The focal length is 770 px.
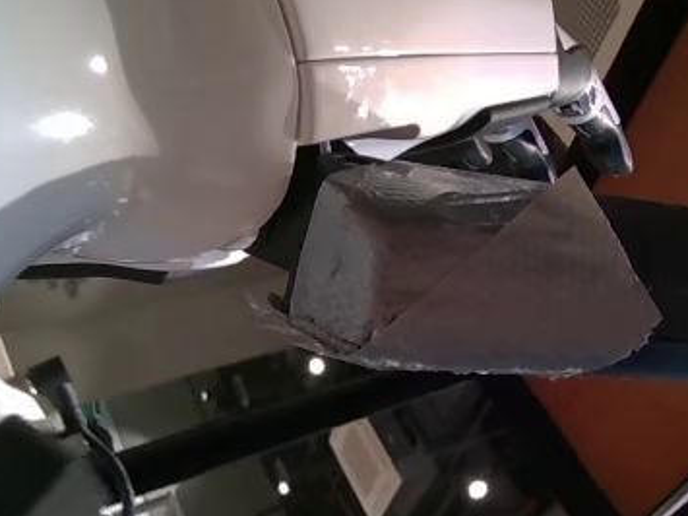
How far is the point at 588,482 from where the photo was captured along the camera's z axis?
0.82m

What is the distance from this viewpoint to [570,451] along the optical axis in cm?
85.1

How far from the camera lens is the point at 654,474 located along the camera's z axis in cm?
72.9

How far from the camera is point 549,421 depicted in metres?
0.88
